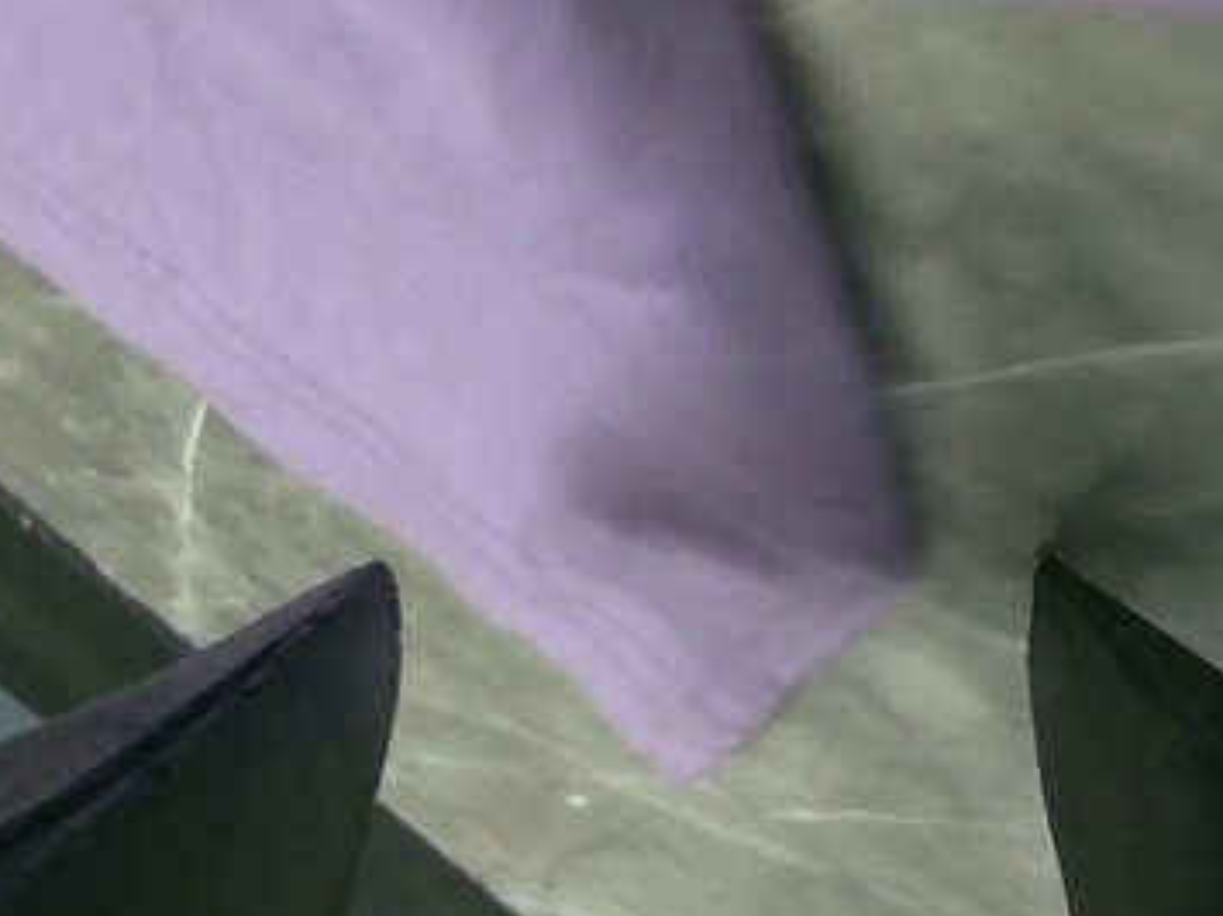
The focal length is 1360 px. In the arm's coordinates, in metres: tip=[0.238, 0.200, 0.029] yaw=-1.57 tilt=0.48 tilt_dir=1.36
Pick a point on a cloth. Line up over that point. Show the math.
Cloth: pixel (422, 222)
Where the gripper would land: (767, 514)
Error right in the image ≈ -0.046 m
Error up in the image ≈ 0.025 m
Image right, in the arm's axes = (cos(yaw), sin(yaw)) = (cos(-1.57), sin(-1.57)) = (0.001, -1.000)
Image up, in the arm's axes = (-sin(yaw), cos(yaw)) = (1.000, 0.001)
Move = error right × image right + error up × image up = -0.046 × (0.001, -1.000) + 0.025 × (1.000, 0.001) = (0.025, 0.046) m
Goal = tip + move = (0.238, 0.200) + (0.025, 0.046) = (0.263, 0.246) m
Distance to move = √(0.025² + 0.046²) = 0.052 m
Lined up before moving (within 0.02 m)? 0.052 ≥ 0.02, so no
